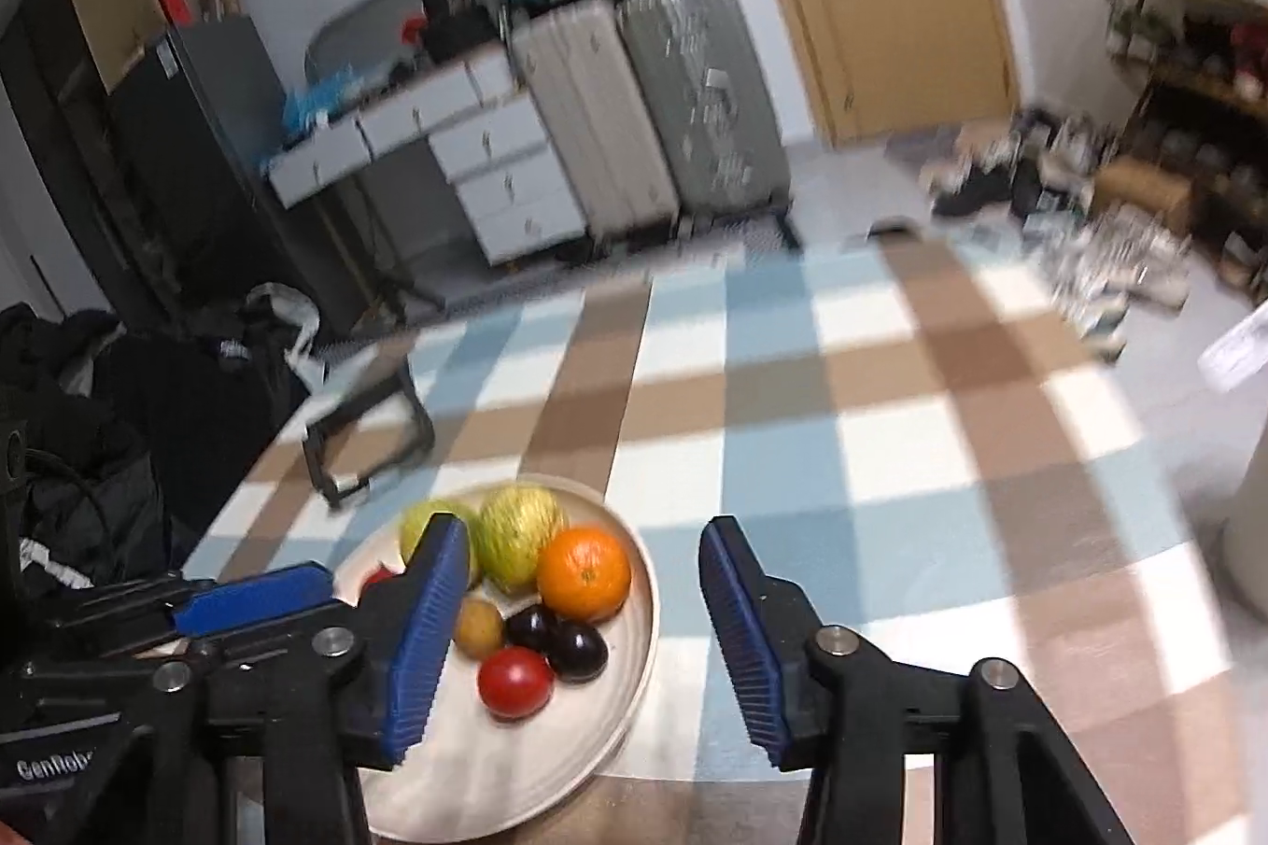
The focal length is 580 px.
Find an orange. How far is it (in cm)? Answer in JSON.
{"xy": [584, 565], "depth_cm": 23.1}
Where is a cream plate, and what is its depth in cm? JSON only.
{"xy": [475, 776], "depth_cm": 19.9}
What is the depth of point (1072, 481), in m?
0.20
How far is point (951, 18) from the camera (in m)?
1.50
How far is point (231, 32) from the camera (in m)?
1.61
